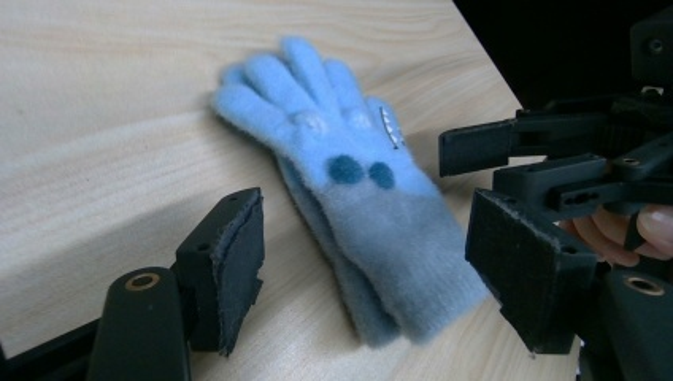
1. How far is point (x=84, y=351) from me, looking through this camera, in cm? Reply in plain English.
The z-distance from the camera to point (x=84, y=351) is 6.1 cm.
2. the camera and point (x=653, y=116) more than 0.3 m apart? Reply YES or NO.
NO
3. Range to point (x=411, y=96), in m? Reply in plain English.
The estimated depth of point (x=411, y=96) from the camera is 0.229 m.
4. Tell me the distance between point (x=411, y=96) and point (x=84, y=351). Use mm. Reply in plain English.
The straight-line distance between point (x=411, y=96) and point (x=84, y=351) is 214 mm.
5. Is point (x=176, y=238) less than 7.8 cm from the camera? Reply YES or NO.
NO
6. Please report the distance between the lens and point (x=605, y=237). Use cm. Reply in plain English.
Point (x=605, y=237) has a depth from the camera of 17.1 cm.
